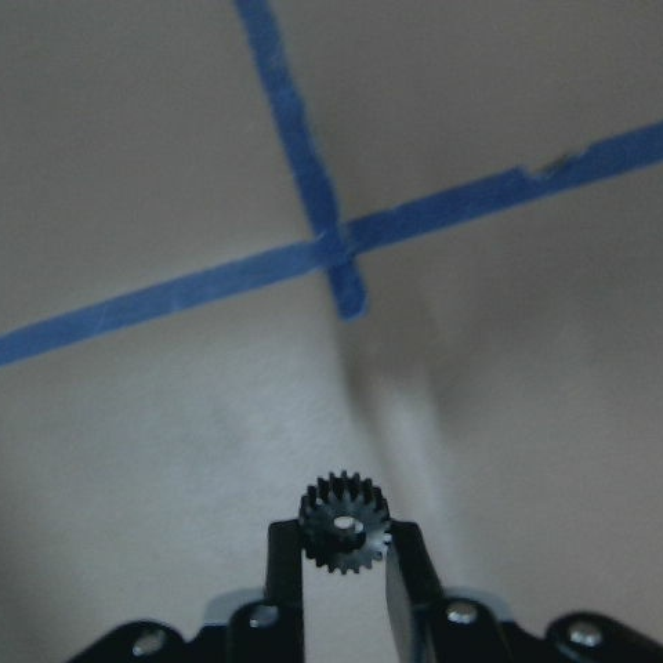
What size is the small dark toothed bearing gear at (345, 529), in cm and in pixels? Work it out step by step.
True size ~ 2.2 cm
Endpoints: (336, 477), (353, 569)
Size in pixels = sqrt((353 - 336)**2 + (569 - 477)**2) = 94 px
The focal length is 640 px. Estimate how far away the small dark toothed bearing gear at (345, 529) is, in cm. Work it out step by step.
Depth = focal length * true size / size in pixels = 640 * 2.2 / 94 = 15.0 cm
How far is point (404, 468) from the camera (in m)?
0.198
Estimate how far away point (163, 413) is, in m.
0.206
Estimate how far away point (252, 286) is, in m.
0.191
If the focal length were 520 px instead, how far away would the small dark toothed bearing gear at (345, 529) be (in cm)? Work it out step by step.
Depth = focal length * true size / size in pixels = 520 * 2.2 / 94 = 12.2 cm
